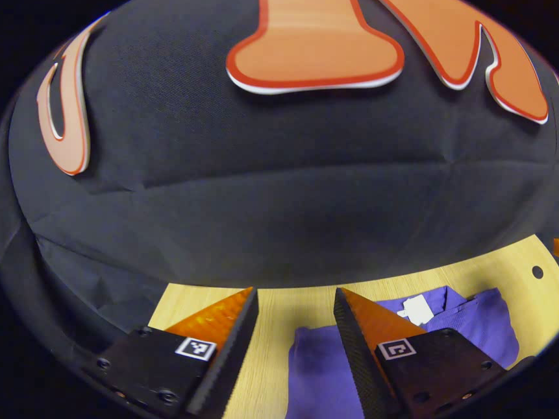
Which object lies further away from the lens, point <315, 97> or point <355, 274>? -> point <355, 274>
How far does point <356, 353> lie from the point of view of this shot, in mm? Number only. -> 69
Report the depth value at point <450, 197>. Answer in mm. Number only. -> 195
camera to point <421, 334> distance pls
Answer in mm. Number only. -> 59
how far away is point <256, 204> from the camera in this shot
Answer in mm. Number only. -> 229
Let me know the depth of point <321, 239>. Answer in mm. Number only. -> 269
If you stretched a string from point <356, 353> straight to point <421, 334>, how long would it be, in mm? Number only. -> 32
